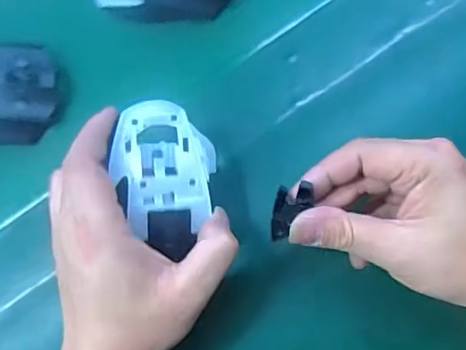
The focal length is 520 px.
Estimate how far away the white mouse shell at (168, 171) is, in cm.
32.0
